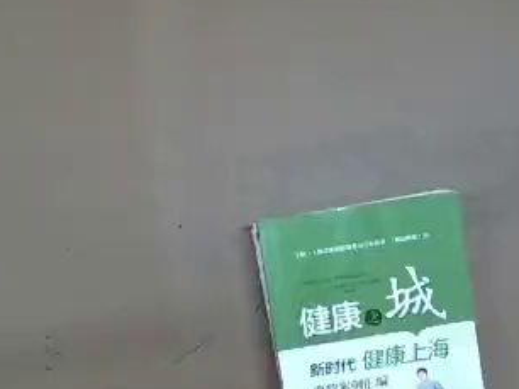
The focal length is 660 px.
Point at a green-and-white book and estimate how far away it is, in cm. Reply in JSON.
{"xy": [377, 337], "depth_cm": 56.3}
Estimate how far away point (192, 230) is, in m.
0.598
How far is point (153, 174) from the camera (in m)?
0.597
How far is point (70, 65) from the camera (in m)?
0.593
